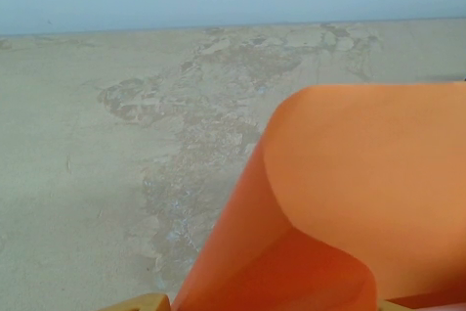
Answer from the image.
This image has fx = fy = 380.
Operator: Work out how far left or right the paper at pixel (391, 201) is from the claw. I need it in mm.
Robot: right 33
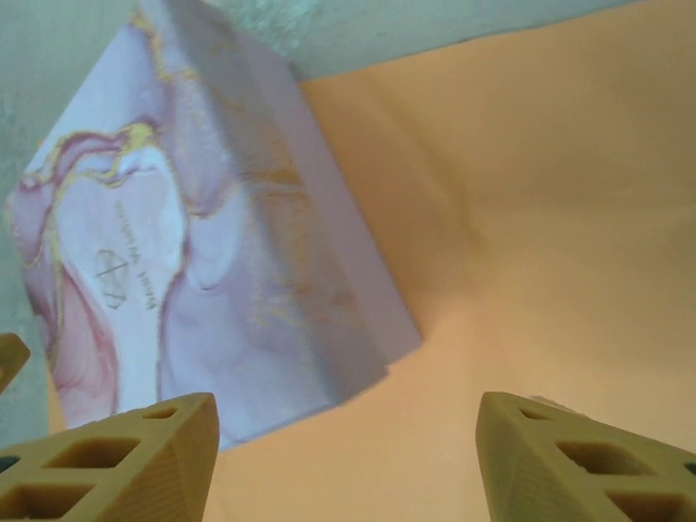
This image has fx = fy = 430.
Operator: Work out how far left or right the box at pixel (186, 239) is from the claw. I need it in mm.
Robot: left 54
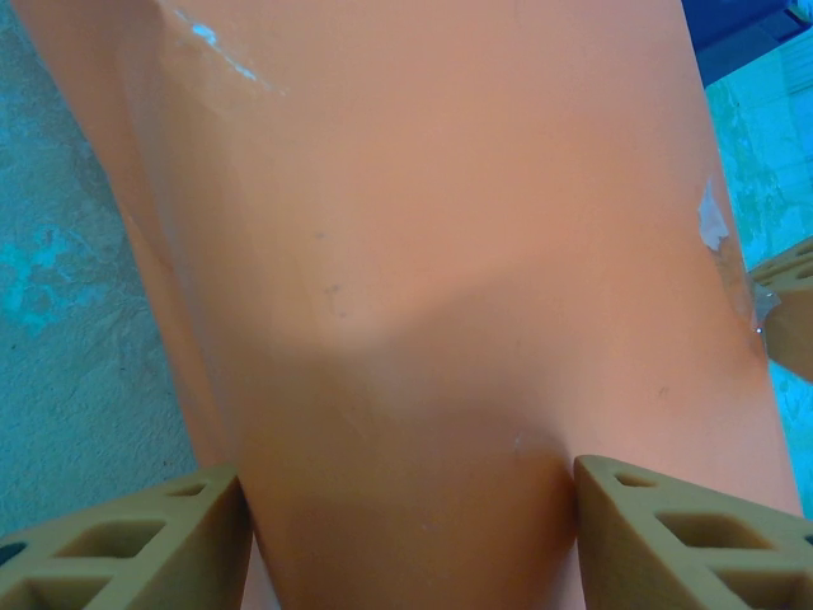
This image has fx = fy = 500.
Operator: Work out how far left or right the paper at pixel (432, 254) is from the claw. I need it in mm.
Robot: right 4
